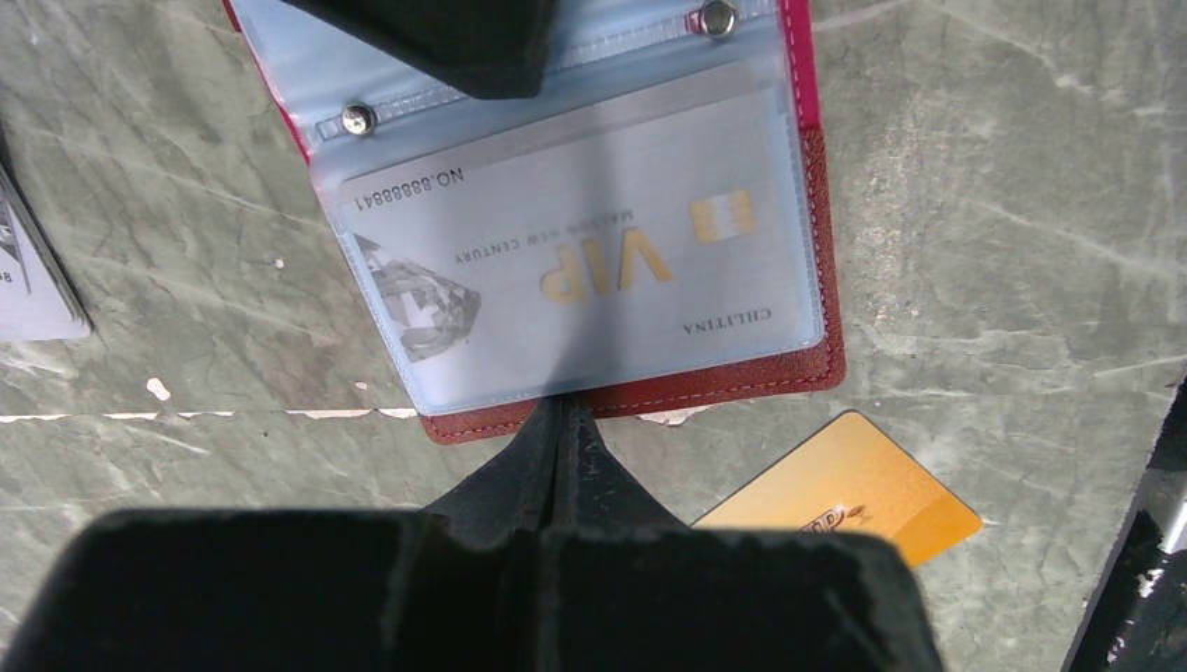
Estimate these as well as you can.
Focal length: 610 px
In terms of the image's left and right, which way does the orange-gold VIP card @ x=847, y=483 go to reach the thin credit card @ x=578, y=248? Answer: left
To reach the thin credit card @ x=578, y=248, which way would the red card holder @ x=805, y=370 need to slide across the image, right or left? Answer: left
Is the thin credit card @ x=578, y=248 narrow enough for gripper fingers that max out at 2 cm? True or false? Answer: False.
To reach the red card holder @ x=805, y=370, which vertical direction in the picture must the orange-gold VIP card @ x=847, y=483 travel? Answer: up
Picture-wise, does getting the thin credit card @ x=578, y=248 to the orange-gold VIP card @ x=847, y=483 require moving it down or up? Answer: down
